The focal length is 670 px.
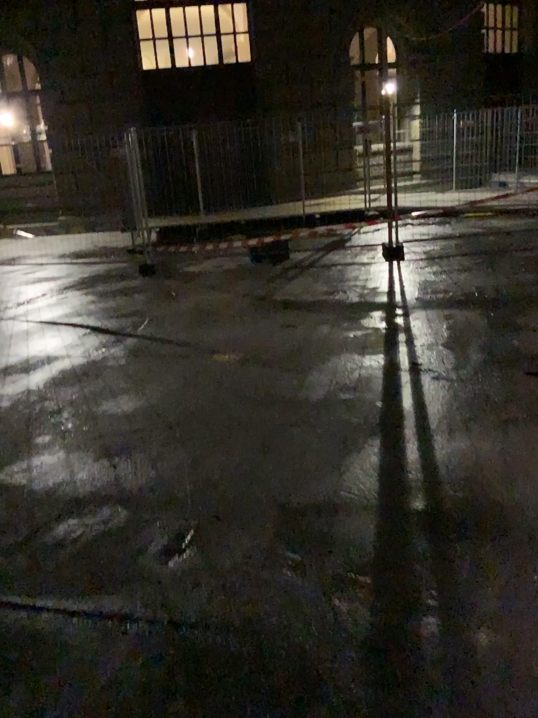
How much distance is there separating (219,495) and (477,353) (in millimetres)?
2383

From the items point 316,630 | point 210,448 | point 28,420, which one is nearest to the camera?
point 316,630

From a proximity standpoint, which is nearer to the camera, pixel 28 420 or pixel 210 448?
pixel 210 448

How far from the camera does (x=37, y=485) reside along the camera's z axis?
3006 millimetres

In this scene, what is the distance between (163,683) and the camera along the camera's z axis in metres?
1.81

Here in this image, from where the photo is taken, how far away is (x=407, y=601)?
2.07m

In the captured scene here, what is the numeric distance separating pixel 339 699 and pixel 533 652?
56cm

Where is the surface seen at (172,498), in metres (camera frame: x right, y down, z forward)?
(-0.40, 0.58, 2.82)

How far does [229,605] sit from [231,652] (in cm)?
21

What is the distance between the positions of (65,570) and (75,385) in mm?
2191

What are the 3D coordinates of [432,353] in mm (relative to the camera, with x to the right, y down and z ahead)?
(1120, -34, 4562)

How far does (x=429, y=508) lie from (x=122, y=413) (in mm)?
1935

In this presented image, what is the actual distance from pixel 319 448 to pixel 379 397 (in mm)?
756

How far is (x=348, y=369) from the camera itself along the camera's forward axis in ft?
14.4

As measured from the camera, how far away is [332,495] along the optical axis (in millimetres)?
2761

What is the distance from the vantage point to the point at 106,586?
2.23 metres

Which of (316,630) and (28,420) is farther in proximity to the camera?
(28,420)

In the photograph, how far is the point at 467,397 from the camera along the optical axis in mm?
3731

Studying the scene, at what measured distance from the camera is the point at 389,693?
5.67ft

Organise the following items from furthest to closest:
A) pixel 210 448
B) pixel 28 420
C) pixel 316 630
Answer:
pixel 28 420 → pixel 210 448 → pixel 316 630

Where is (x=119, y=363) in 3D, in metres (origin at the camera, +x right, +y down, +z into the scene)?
(-1.06, 0.03, 4.76)

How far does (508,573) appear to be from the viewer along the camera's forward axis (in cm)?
218
